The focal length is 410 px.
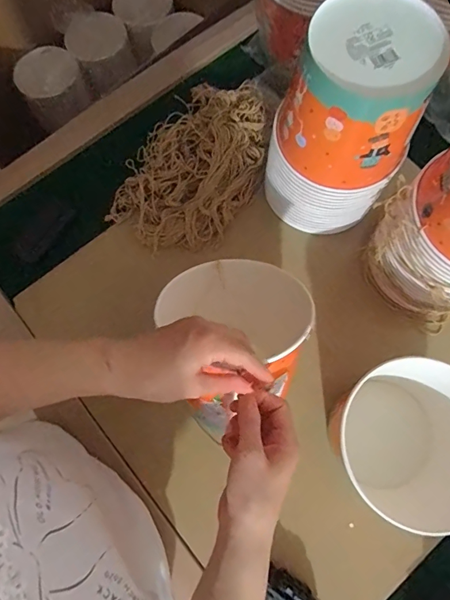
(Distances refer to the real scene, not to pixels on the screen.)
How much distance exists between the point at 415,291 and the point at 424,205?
0.123 metres

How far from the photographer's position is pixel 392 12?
1.285 ft

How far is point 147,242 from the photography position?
0.597 meters

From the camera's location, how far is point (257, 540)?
1.033 feet

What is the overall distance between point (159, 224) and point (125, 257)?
0.070m

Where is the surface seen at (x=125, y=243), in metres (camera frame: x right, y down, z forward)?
(-0.145, -0.083, 0.604)

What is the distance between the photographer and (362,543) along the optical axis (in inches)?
20.04

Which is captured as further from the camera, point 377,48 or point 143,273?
point 143,273

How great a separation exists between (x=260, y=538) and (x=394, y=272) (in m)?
0.359

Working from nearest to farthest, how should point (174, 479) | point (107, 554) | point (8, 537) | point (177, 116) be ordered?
point (8, 537) < point (107, 554) < point (174, 479) < point (177, 116)

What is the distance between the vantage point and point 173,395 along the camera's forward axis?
1.089 feet

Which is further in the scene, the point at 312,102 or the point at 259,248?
the point at 259,248

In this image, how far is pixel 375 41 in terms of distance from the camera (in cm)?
38.7

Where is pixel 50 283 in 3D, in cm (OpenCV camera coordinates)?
(-25.1, -2.4, 59.5)

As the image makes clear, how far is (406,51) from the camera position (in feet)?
1.262

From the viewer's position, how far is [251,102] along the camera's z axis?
0.624m

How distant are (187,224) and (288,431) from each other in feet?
1.098

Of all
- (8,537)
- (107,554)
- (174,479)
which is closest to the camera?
(8,537)

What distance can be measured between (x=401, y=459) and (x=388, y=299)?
0.214m

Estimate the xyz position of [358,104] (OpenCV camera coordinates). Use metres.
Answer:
(0.122, -0.179, 0.375)

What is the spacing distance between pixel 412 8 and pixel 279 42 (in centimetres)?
26.1

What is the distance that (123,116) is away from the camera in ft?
2.185
